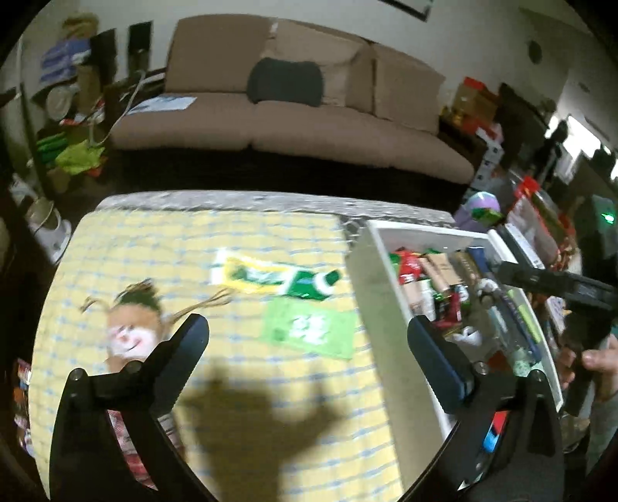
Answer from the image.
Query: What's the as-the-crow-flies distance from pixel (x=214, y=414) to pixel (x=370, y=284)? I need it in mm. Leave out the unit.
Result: 251
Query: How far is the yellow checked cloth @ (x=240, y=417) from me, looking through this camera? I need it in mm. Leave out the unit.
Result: 207
